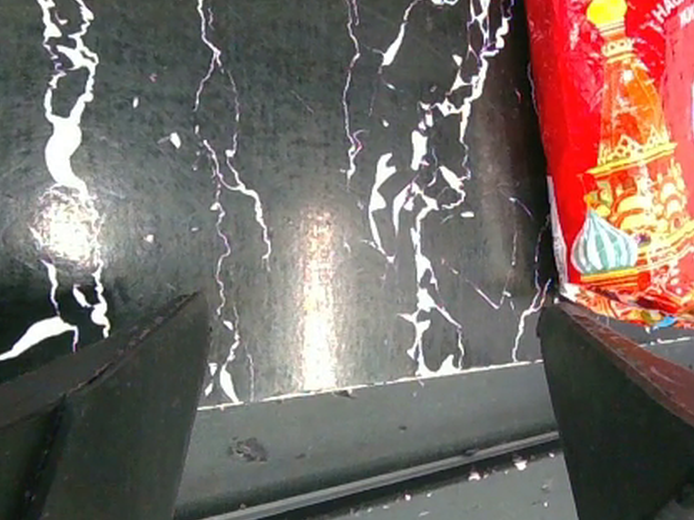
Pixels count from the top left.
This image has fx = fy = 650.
the point at <292, 330> depth value: 21.9 cm.
greater camera distance (the point at <97, 362>, the point at <192, 105>): The point at <192, 105>.
the point at <181, 24> depth estimate: 19.3 cm.
camera range to the point at <10, 64>: 17.0 cm.
Euclidean the point at <608, 247>–the point at <97, 362>: 21.5 cm.
the point at <32, 424> camera range: 7.8 cm.
distance camera to the point at <608, 247>: 26.0 cm.
measured distance the point at <32, 424> to the point at <10, 64>: 12.6 cm.
